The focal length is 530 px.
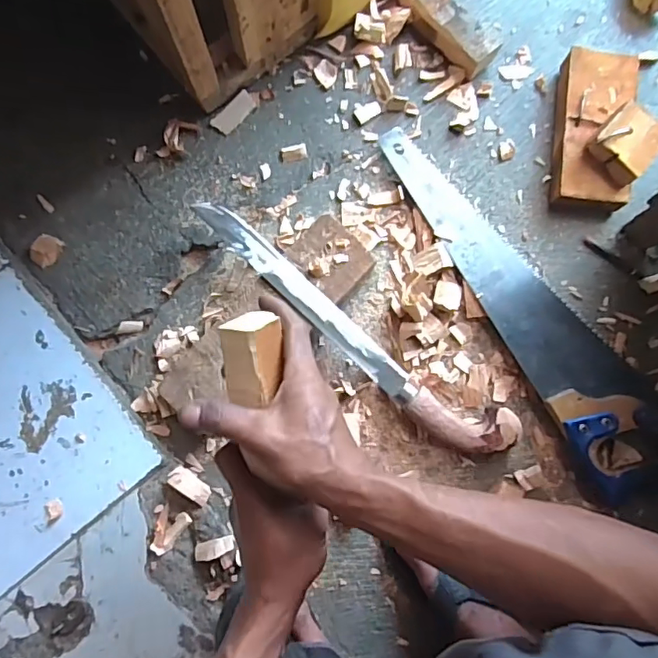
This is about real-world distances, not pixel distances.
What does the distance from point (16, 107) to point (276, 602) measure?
64.5cm

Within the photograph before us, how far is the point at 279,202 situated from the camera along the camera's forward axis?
2.069 ft

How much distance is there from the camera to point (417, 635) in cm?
55.0

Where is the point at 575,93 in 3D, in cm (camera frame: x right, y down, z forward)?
(27.5, -26.2, 60.8)

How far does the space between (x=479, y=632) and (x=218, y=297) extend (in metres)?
0.440

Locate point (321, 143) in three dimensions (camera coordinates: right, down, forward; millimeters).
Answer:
(-8, -218, 637)

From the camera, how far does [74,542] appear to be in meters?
0.561

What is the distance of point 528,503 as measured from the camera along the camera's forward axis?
13.51 inches

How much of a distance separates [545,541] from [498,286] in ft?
1.085

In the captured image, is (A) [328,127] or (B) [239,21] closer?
(B) [239,21]

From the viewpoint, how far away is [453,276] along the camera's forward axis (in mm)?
604

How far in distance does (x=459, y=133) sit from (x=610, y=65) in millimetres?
175

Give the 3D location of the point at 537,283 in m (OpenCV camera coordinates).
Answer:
(0.231, -0.049, 0.591)

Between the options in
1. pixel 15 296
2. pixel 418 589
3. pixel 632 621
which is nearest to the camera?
pixel 632 621

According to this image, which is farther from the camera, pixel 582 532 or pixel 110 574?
pixel 110 574

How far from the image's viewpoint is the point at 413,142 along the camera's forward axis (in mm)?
628

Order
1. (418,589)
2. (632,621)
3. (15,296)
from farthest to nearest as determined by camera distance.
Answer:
(15,296), (418,589), (632,621)

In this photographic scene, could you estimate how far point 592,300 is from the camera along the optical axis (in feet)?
1.995

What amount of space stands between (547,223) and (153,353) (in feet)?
1.572

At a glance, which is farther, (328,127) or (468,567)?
(328,127)

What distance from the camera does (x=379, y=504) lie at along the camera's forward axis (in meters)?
0.341

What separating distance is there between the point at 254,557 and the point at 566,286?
452mm

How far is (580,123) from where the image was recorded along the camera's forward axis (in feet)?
1.981
